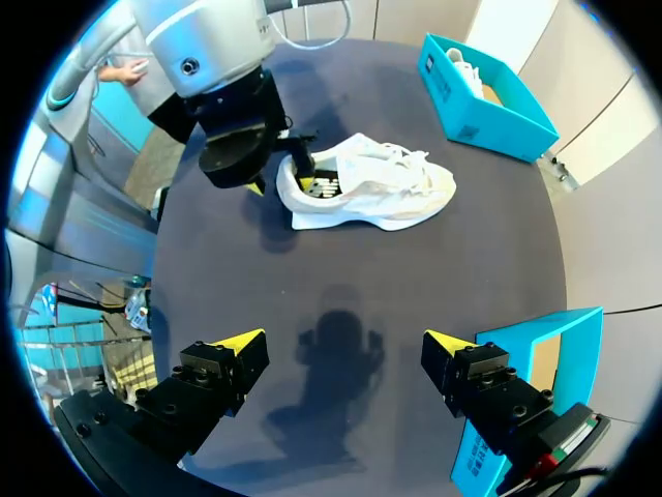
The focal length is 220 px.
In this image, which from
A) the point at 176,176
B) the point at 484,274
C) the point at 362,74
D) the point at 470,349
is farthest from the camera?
the point at 362,74

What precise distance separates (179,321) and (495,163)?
76.7cm

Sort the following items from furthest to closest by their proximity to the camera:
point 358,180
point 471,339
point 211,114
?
point 471,339
point 358,180
point 211,114

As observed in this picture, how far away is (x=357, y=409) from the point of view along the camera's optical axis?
0.292 m

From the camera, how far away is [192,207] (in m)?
0.362

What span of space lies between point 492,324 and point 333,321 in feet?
0.960

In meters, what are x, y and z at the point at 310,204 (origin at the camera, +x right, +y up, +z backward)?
(-0.045, 0.066, -0.277)

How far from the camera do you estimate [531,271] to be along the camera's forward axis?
0.343m

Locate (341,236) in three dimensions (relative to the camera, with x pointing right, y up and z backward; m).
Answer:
(-0.005, 0.030, -0.352)

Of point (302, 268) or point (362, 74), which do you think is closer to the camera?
point (302, 268)

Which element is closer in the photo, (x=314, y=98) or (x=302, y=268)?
(x=302, y=268)

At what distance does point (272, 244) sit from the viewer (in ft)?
1.140

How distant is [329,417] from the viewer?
0.287 m

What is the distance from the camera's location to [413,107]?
42.5cm

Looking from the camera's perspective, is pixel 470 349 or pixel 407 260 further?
pixel 407 260

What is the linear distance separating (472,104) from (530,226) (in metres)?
0.299

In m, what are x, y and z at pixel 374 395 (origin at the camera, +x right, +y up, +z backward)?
(0.048, -0.226, -0.298)

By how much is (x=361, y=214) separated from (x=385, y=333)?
0.185 m

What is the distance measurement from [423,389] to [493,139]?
0.540 m

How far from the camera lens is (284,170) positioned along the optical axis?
260 mm

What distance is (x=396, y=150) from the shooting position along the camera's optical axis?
0.954 feet

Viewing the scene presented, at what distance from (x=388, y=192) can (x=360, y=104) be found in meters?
0.306

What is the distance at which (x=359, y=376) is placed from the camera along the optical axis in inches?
12.00
